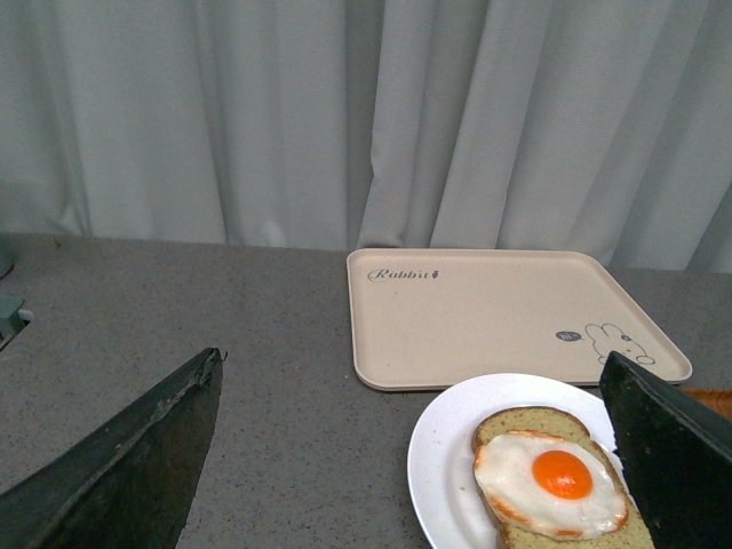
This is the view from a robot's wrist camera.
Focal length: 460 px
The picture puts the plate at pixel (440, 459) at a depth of thirty-seven centimetres.
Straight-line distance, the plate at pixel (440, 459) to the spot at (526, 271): thirty-nine centimetres.
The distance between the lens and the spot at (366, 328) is fifty-four centimetres.
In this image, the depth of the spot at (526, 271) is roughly sixty-eight centimetres.
